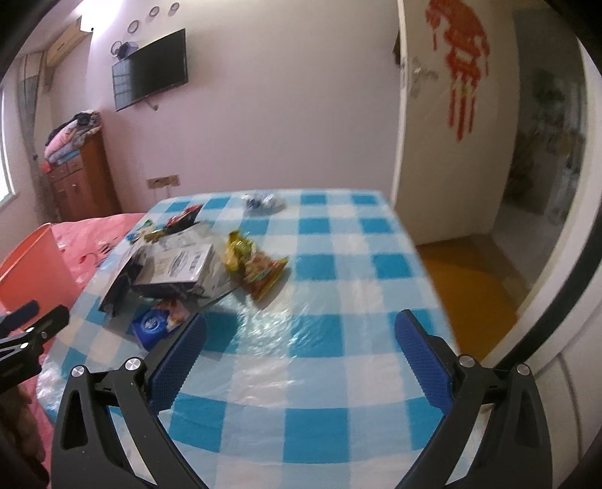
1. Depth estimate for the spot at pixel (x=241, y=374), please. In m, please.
Around 0.20m
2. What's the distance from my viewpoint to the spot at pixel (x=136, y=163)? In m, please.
Around 1.48m
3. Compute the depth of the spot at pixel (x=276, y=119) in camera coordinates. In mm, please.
Around 1280mm
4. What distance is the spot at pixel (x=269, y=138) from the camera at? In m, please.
Around 1.36m
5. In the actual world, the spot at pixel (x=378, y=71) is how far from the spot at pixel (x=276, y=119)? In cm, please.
Around 71cm
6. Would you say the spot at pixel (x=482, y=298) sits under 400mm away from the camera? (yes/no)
No
